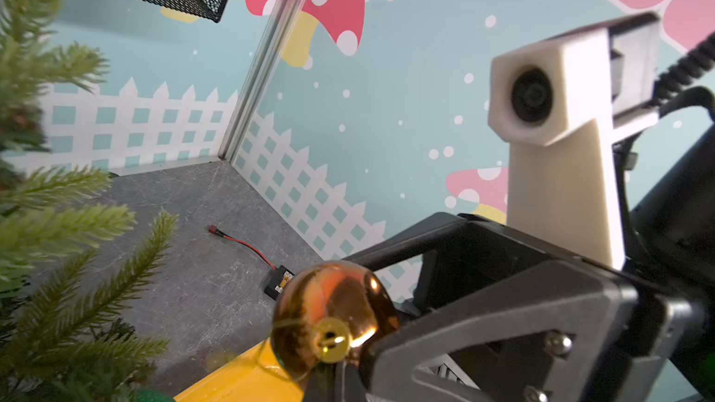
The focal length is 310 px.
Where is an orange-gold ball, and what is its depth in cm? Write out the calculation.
Position in the image: (334, 310)
Endpoints: (272, 347), (385, 290)
Apparent size = √((385 − 272)² + (347 − 290)²) = 127 px
True size ≈ 4.4 cm
Distance from the camera = focal length × true size / apparent size = 310 × 4.4 / 127 = 10.7 cm
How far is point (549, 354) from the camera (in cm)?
10.6
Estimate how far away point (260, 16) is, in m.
0.638
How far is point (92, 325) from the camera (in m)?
0.184
